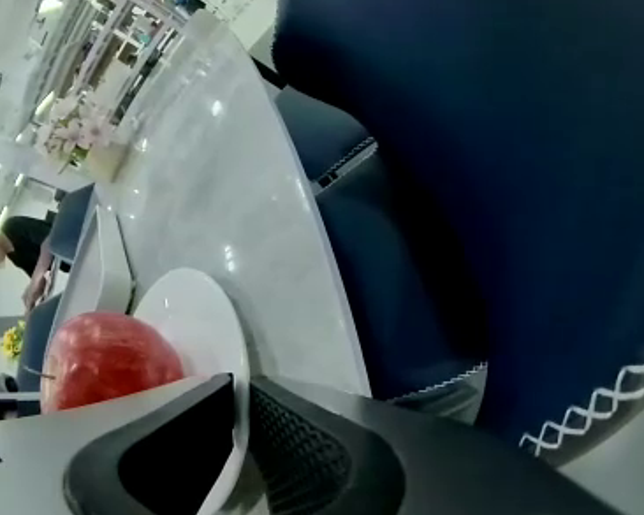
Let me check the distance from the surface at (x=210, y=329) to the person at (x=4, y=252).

Close to 1.937 m.

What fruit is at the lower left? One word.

Apple

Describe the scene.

A tilted view shows a pale, glossy table with a red apple, a white plate, a white tray and a vase of pink flowers on it. Dark blue chairs with white stitching stand around it, and part of a person is visible at the left. The dark jaws of a gripper reach in from the bottom.

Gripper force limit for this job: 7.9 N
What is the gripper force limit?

7.9 N

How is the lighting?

It is bright, with shiny reflections on the tabletop.

